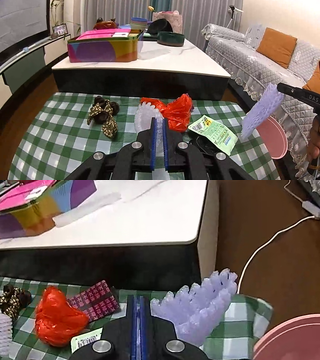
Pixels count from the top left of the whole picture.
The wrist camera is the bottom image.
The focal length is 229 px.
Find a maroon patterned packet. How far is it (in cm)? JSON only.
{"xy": [96, 302], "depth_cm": 35.5}
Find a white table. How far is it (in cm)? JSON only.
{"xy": [156, 211], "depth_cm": 38.4}
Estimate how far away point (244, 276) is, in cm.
74.4
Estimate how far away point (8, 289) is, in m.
0.422
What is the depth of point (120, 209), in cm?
43.8
